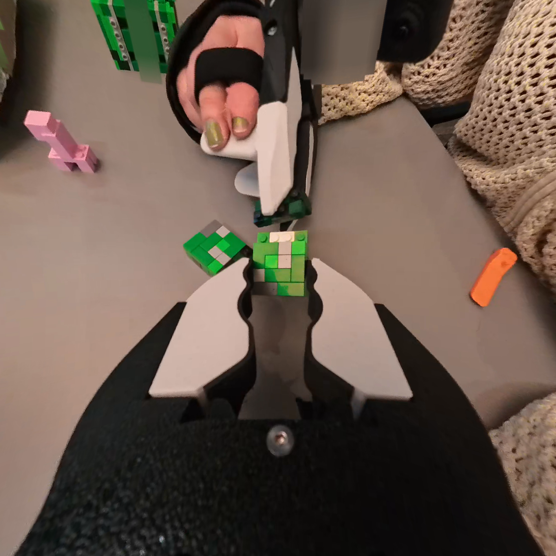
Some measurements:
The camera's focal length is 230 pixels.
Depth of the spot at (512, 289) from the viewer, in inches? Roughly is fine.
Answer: 9 inches.
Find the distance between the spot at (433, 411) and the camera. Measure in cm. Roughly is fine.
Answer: 6 centimeters.
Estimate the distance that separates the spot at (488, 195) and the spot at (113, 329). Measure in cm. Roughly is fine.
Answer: 37 centimeters.
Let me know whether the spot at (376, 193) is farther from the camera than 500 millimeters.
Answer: No.
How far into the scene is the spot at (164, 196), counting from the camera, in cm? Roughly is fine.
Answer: 20 centimeters.
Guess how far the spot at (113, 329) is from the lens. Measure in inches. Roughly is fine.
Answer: 6 inches.
